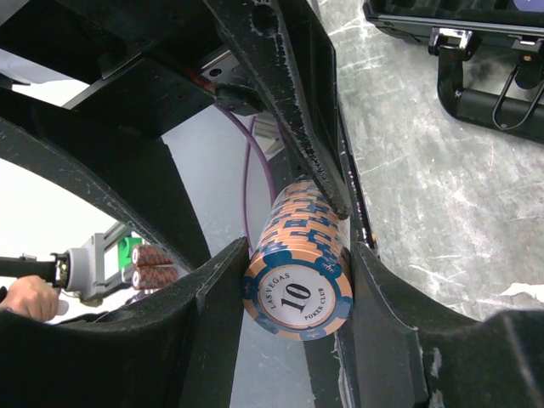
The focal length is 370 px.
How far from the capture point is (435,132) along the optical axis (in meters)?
0.320

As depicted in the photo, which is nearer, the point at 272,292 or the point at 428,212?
the point at 272,292

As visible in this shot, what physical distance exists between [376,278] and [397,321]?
0.101 feet

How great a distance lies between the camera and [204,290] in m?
0.093

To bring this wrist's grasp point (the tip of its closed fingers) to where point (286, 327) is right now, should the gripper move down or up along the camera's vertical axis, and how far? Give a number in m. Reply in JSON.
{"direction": "down", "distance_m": 0.028}

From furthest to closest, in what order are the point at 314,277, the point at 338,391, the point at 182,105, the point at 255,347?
the point at 255,347 > the point at 338,391 > the point at 182,105 > the point at 314,277

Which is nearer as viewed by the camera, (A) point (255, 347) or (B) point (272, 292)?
(B) point (272, 292)

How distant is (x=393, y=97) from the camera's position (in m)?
0.361

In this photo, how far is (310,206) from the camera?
15.4 centimetres

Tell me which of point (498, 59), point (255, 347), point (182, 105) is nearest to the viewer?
point (182, 105)

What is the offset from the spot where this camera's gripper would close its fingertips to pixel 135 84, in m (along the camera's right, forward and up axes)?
(-0.066, 0.008, 0.067)

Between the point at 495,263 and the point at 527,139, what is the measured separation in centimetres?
9.9

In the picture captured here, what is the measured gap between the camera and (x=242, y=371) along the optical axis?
20.18 inches

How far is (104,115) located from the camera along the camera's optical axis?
0.168 m

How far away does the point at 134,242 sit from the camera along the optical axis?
0.851 m

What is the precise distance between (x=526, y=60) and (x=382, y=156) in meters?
0.152

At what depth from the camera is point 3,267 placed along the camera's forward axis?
35.13 inches

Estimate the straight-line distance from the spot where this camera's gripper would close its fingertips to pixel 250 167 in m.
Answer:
0.395

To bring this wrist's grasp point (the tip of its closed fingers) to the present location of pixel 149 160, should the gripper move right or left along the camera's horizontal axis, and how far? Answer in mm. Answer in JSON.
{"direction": "left", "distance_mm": 68}

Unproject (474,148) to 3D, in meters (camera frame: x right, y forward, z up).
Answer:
(0.170, 0.292, 0.047)

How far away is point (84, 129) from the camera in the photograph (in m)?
0.154

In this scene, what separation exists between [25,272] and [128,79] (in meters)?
0.950

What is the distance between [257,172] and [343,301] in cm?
40.4

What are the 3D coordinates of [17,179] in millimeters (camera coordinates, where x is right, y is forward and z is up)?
(-1326, 2076, 127)

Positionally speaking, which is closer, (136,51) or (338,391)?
(136,51)

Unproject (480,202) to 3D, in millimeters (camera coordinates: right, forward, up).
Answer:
(171, 284, 1)

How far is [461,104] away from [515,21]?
0.225 feet
